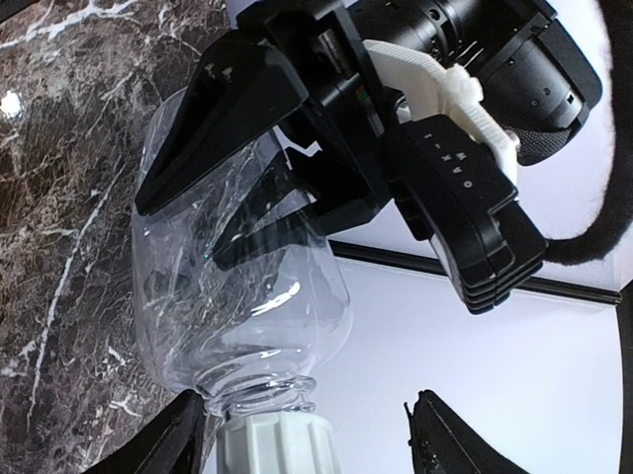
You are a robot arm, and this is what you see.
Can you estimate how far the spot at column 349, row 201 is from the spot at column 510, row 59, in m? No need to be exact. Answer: approx. 0.10 m
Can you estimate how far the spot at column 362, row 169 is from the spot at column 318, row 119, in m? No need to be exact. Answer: approx. 0.03 m
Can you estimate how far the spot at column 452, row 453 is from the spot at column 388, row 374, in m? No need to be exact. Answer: approx. 0.67 m
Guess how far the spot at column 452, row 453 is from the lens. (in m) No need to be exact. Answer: approx. 0.06 m
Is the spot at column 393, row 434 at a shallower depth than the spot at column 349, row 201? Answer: no
